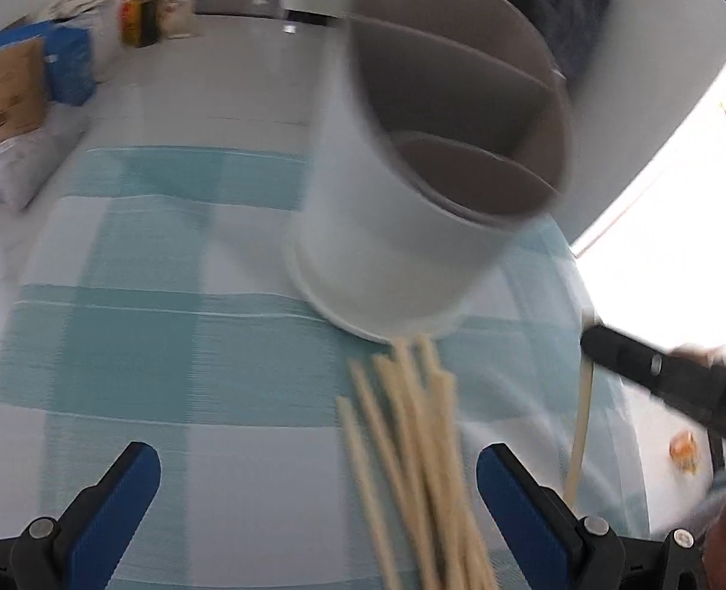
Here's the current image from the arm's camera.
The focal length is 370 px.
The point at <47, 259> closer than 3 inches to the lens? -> Nope.
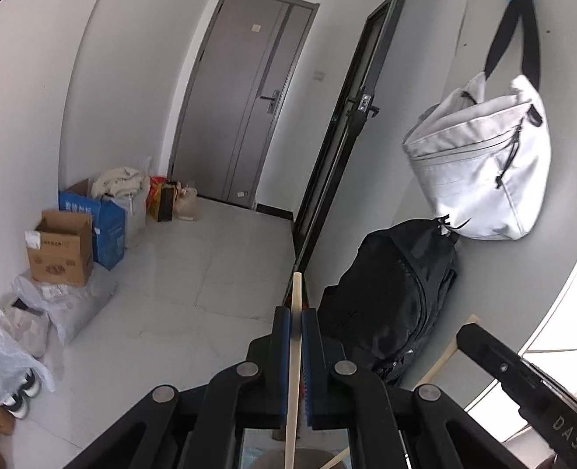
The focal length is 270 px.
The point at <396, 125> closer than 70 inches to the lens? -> Yep.
